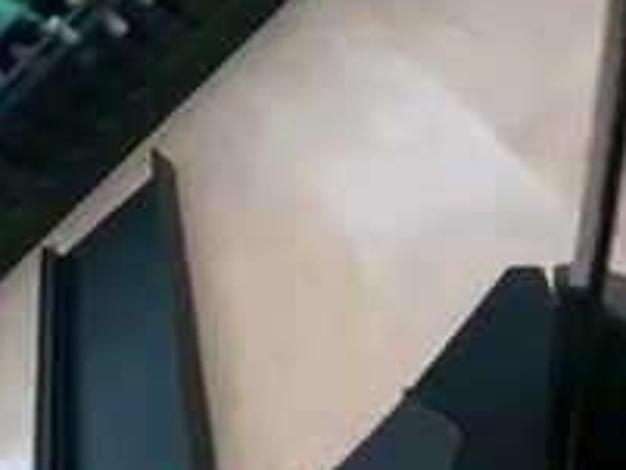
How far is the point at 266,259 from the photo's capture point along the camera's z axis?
0.27 metres

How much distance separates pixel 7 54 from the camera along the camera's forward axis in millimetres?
370

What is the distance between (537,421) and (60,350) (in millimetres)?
241

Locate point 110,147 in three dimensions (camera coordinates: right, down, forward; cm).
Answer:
(-6.6, -3.0, 34.8)

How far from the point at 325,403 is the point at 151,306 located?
72 mm

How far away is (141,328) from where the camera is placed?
10.71 inches

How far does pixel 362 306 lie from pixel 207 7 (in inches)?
5.58

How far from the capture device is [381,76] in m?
0.28

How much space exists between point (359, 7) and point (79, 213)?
12.1cm

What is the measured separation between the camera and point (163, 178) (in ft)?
1.04

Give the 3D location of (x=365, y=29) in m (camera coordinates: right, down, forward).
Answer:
(0.016, -0.061, 0.294)

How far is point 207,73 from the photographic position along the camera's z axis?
34.2 centimetres

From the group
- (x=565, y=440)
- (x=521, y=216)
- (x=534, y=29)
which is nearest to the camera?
(x=565, y=440)

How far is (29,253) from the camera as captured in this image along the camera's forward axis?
36.1cm

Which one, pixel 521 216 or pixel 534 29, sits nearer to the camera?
pixel 521 216

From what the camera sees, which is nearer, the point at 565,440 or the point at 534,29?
the point at 565,440

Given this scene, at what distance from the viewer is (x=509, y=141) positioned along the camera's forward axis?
8.86 inches

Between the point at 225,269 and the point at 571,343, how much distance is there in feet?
0.64

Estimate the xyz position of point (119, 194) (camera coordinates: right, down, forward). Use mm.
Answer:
(-62, -14, 341)

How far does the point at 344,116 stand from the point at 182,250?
0.06 metres

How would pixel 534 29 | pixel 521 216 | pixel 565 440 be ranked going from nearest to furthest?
pixel 565 440, pixel 521 216, pixel 534 29

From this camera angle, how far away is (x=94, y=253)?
0.32 metres
